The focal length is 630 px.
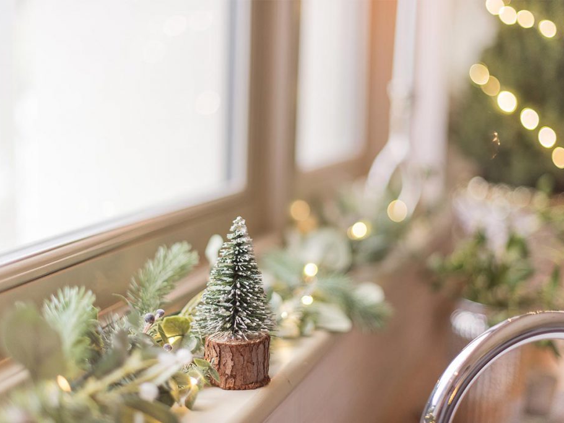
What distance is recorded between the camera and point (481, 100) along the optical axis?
1.20 metres

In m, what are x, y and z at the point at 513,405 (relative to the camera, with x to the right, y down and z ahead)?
(0.34, 0.28, 0.92)

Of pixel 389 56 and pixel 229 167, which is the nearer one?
pixel 229 167

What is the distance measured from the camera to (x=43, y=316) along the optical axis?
1.66ft

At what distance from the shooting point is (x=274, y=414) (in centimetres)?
56

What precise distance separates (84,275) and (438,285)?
593 mm

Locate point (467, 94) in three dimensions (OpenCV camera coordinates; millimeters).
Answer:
(366, -230, 1241)

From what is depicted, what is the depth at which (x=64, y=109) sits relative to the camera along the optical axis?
615mm

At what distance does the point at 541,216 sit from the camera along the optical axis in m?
1.01

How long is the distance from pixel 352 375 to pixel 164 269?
1.12 feet

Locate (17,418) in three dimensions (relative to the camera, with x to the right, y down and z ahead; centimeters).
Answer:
(-16, 12, 38)

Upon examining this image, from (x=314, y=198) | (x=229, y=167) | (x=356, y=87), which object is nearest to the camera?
(x=229, y=167)

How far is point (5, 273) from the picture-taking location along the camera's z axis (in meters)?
0.53

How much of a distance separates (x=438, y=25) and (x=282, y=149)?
55 cm

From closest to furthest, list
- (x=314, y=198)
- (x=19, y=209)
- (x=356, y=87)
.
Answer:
1. (x=19, y=209)
2. (x=314, y=198)
3. (x=356, y=87)

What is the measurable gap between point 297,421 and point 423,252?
1.93ft

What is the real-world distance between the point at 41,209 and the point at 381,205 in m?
0.65

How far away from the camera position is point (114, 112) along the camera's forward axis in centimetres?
69

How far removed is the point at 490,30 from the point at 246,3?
0.53 metres

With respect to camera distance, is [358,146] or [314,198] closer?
[314,198]

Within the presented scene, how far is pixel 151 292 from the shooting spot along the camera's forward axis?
55 centimetres

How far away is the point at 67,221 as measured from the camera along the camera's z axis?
62cm
